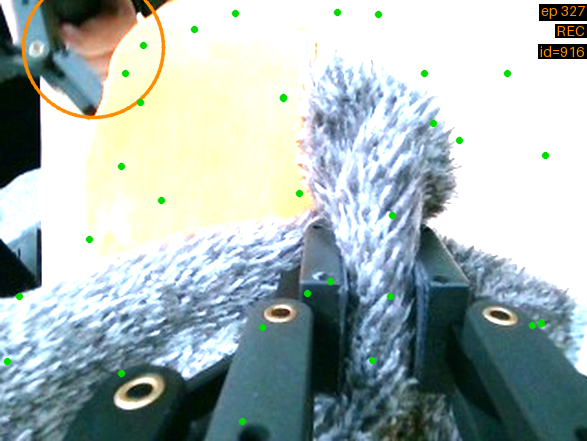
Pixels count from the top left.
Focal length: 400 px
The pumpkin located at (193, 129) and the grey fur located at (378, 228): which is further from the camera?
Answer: the pumpkin
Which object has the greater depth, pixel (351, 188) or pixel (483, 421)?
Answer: pixel (351, 188)
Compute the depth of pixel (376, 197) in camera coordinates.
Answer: 7.8 centimetres
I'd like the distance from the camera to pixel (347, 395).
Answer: 7.6 centimetres
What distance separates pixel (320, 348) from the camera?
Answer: 7.4 centimetres
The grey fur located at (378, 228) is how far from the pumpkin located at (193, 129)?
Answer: 8.0 centimetres
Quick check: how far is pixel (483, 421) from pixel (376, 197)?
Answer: 4.2 centimetres
